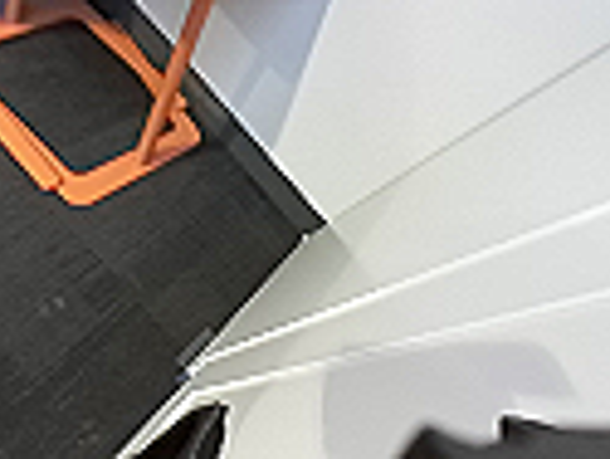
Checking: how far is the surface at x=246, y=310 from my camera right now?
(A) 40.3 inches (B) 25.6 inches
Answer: A
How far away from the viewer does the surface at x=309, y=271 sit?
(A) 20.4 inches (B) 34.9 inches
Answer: B
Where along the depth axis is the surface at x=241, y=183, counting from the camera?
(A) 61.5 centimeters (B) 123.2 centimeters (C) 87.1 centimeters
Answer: B
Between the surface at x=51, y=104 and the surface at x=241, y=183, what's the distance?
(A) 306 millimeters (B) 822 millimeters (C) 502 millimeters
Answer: C
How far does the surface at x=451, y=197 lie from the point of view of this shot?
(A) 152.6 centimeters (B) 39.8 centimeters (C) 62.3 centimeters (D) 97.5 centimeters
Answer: C
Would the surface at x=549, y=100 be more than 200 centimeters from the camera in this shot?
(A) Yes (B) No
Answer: B
